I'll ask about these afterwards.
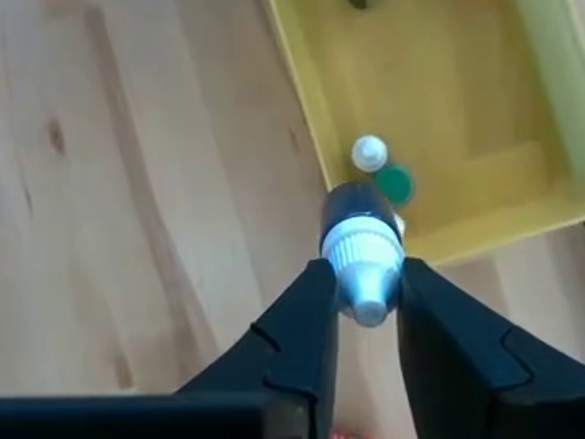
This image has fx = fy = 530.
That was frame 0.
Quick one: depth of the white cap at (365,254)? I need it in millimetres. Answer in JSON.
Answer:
{"estimate_mm": 102}
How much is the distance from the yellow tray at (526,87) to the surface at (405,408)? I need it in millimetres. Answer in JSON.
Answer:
{"estimate_mm": 191}
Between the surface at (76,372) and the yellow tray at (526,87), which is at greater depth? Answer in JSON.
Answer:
{"estimate": "surface at (76,372)"}
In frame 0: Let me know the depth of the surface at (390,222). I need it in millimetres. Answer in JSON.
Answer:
{"estimate_mm": 112}
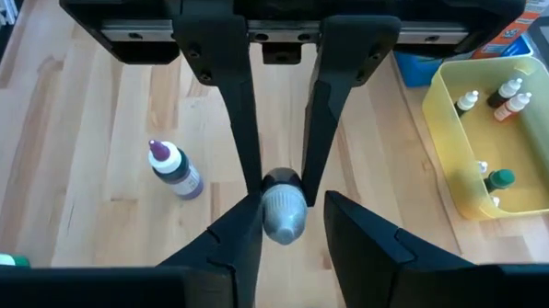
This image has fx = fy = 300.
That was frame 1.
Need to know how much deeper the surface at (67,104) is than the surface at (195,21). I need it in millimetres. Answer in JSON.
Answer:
{"estimate_mm": 301}
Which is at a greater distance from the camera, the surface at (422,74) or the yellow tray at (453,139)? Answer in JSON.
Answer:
{"estimate": "surface at (422,74)"}
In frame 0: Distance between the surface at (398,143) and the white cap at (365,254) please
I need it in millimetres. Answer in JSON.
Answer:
{"estimate_mm": 205}
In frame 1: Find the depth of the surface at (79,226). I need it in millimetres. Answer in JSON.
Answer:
{"estimate_mm": 343}
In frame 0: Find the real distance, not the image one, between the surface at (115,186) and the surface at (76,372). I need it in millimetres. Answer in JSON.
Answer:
{"estimate_mm": 113}
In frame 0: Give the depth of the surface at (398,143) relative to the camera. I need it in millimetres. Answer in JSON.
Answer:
{"estimate_mm": 296}
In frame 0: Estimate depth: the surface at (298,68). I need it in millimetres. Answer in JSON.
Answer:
{"estimate_mm": 294}
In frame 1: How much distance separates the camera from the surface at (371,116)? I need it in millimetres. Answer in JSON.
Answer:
{"estimate_mm": 402}
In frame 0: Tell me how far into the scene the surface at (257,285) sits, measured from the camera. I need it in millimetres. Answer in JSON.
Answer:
{"estimate_mm": 311}
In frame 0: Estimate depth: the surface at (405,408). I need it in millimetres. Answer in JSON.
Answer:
{"estimate_mm": 301}
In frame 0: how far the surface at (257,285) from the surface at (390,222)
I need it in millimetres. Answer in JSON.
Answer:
{"estimate_mm": 207}
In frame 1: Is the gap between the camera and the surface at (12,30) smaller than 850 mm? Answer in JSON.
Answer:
{"estimate": true}
